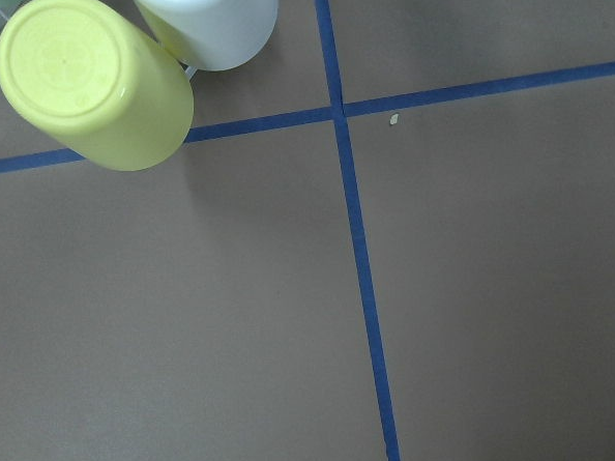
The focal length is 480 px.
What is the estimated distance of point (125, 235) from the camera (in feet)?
1.16

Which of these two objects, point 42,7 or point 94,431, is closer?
point 42,7

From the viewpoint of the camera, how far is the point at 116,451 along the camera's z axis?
361 millimetres

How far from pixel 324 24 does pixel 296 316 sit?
0.21 m

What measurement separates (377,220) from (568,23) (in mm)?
203

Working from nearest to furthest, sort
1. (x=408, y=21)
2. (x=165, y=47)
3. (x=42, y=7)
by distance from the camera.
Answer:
(x=42, y=7)
(x=165, y=47)
(x=408, y=21)

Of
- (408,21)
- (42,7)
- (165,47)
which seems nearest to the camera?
(42,7)

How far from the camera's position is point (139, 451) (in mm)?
361

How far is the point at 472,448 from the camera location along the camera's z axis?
36.9 cm

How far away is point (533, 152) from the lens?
360mm

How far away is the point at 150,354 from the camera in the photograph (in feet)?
1.18

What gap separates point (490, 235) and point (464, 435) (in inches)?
6.09

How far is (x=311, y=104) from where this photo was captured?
1.160 ft

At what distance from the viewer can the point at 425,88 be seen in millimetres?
355

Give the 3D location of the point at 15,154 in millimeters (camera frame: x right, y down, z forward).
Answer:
(-212, -55, 348)

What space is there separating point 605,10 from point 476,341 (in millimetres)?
264

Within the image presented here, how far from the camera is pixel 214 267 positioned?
0.36m

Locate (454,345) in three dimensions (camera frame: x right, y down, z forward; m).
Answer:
(0.111, 0.087, 0.365)

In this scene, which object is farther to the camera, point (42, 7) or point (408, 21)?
point (408, 21)

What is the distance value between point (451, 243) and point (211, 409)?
219 mm

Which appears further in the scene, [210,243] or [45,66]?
[210,243]

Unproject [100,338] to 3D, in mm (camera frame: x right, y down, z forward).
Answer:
(-153, 80, 356)

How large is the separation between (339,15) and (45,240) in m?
0.27
